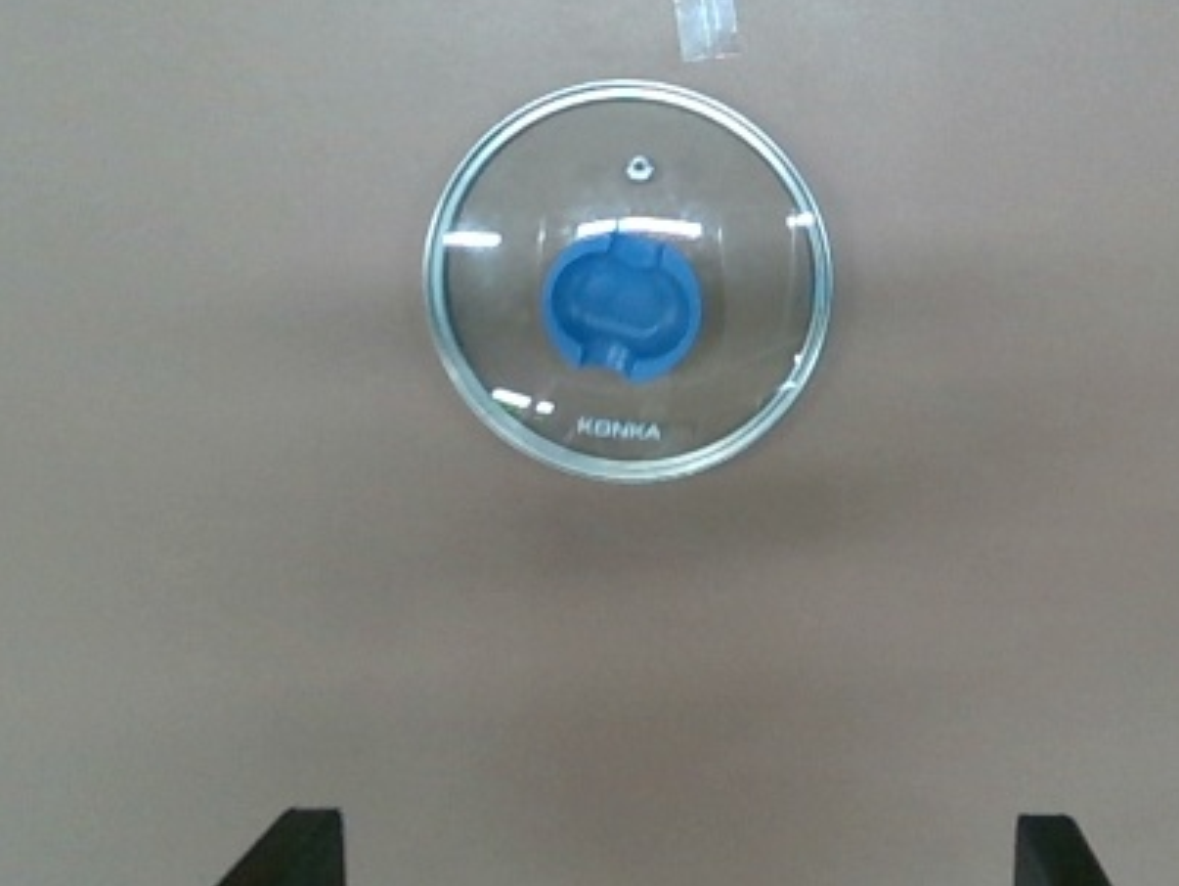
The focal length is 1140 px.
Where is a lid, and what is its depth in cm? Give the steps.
Pixel: (626, 268)
Edges: (426, 281), (831, 281)
Size in the image = 831 - 426 = 405 px
True size: about 16.9 cm
Depth = focal length * true size / size in the image = 1140 * 16.9 / 405 = 47.6 cm
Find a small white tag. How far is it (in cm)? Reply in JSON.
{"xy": [705, 4], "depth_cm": 45.0}
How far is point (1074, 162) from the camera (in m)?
0.476
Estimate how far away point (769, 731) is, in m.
0.547
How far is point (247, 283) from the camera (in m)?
0.471
